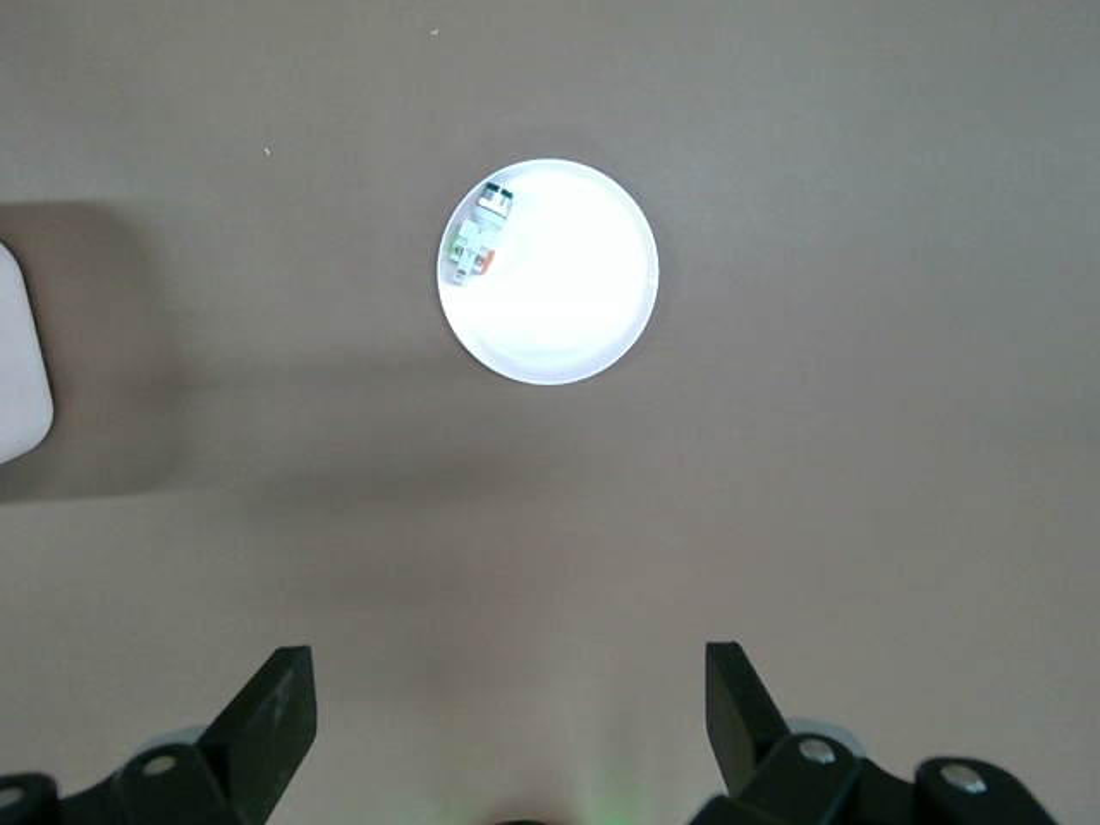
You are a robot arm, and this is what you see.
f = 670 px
**Could you tell me the width of the pink plate?**
Approximately 184 millimetres

**distance from camera to the pink plate?**
Approximately 575 millimetres

